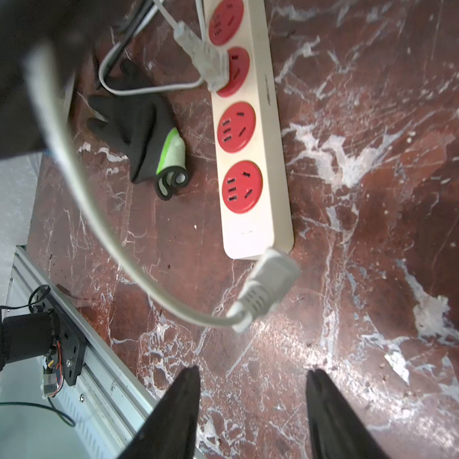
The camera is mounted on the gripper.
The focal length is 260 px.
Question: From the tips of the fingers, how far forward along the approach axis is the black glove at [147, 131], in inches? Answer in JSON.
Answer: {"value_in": 9.7}

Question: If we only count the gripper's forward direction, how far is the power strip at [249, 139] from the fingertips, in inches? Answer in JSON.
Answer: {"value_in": 5.3}

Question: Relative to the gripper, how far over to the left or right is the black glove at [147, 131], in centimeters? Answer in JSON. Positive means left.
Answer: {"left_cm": 11.9}

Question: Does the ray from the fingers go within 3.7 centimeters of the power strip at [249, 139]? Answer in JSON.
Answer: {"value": false}

